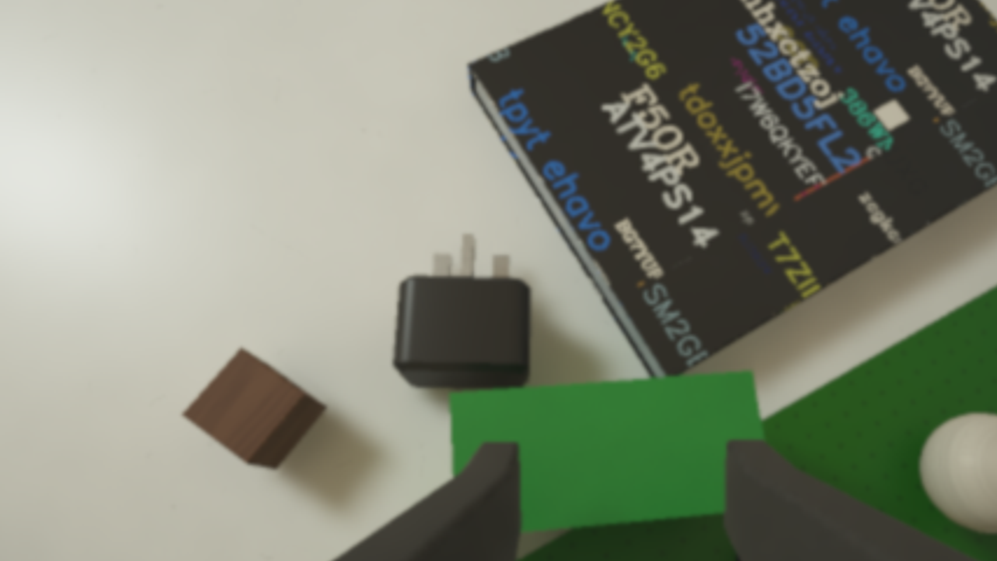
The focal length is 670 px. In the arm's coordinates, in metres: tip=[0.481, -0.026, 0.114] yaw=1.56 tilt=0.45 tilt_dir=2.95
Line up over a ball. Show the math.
Ball: pixel (988, 473)
Going straight down, the gripper lands at: (609, 490)
Error right in the picture ≈ 0.124 m
Error up in the picture ≈ 0.006 m
Picture right, in the arm's axes = (cos(yaw), sin(yaw)) = (cos(1.56), sin(1.56)) = (0.011, 1.000)
Picture up, in the arm's axes = (-sin(yaw), cos(yaw)) = (-1.000, 0.011)
Move = error right * picture right + error up * picture up = 0.124 * (0.011, 1.000) + 0.006 * (-1.000, 0.011) = (-0.005, 0.124) m
New position = tip + move = (0.481, -0.026) + (-0.005, 0.124) = (0.476, 0.098) m
Distance to move = sqrt((-0.005)^2 + 0.124^2) = 0.124 m
Lined up before moving (within 0.02 m)? 0.124 >= 0.02, so no
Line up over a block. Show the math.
Block: pixel (612, 445)
Going straight down, the gripper lands at: (609, 490)
Error right in the picture ≈ 0.001 m
Error up in the picture ≈ 0.012 m
Picture right, in the arm's axes = (cos(yaw), sin(yaw)) = (cos(1.56), sin(1.56)) = (0.011, 1.000)
Picture up, in the arm's axes = (-sin(yaw), cos(yaw)) = (-1.000, 0.011)
Move = error right * picture right + error up * picture up = 0.001 * (0.011, 1.000) + 0.012 * (-1.000, 0.011) = (-0.012, 0.001) m
New position = tip + move = (0.481, -0.026) + (-0.012, 0.001) = (0.469, -0.025) m
Distance to move = sqrt((-0.012)^2 + 0.001^2) = 0.012 m
Lined up before moving (within 0.02 m)? 0.012 < 0.02, so yes
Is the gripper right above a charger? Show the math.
Charger: pixel (463, 326)
Going straight down, the gripper lands at: (609, 490)
Error right in the picture ≈ -0.044 m
Error up in the picture ≈ 0.054 m
Picture right, in the arm's axes = (cos(yaw), sin(yaw)) = (cos(1.56), sin(1.56)) = (0.011, 1.000)
Picture up, in the arm's axes = (-sin(yaw), cos(yaw)) = (-1.000, 0.011)
Move = error right * picture right + error up * picture up = -0.044 * (0.011, 1.000) + 0.054 * (-1.000, 0.011) = (-0.054, -0.043) m
New position = tip + move = (0.481, -0.026) + (-0.054, -0.043) = (0.427, -0.069) m
Distance to move = sqrt((-0.054)^2 + (-0.043)^2) = 0.069 m
Lined up (within 0.02 m)? 0.069 >= 0.02, so no
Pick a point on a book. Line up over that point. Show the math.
Book: pixel (767, 122)
Going straight down, the gripper lands at: (609, 490)
Error right in the picture ≈ 0.072 m
Error up in the picture ≈ 0.145 m
Picture right, in the arm's axes = (cos(yaw), sin(yaw)) = (cos(1.56), sin(1.56)) = (0.011, 1.000)
Picture up, in the arm's axes = (-sin(yaw), cos(yaw)) = (-1.000, 0.011)
Move = error right * picture right + error up * picture up = 0.072 * (0.011, 1.000) + 0.145 * (-1.000, 0.011) = (-0.144, 0.074) m
New position = tip + move = (0.481, -0.026) + (-0.144, 0.074) = (0.337, 0.048) m
Distance to move = sqrt((-0.144)^2 + 0.074^2) = 0.162 m
Lined up before moving (within 0.02 m)? 0.162 >= 0.02, so no
